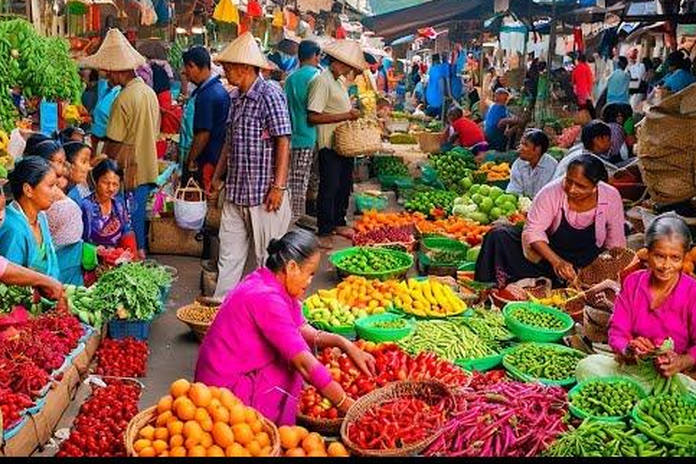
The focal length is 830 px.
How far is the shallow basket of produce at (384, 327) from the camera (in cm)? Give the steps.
Edges: (355, 327), (414, 326)
Real size ≈ 33.8 cm
Size in pixels = √((414 − 355)² + (327 − 326)²) = 59 px
Depth = focal length × real size ÷ size in pixels = 830 × 33.8 ÷ 59 = 475.5 cm
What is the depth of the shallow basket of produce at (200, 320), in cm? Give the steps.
Edges: (218, 304), (191, 332)
Real size ≈ 24.5 cm
Size in pixels = √((218 − 191)² + (332 − 304)²) = 39 px
Depth = focal length × real size ÷ size in pixels = 830 × 24.5 ÷ 39 = 521.4 cm
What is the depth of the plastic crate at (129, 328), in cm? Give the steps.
Edges: (106, 328), (150, 331)
Real size ≈ 27.0 cm
Size in pixels = √((150 − 106)² + (331 − 328)²) = 44 px
Depth = focal length × real size ÷ size in pixels = 830 × 27.0 ÷ 44 = 509.3 cm
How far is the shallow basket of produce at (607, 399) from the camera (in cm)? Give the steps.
Edges: (568, 395), (646, 395)
Real size ≈ 34.9 cm
Size in pixels = 646 − 568 = 78 px
Depth = focal length × real size ÷ size in pixels = 830 × 34.9 ÷ 78 = 371.4 cm
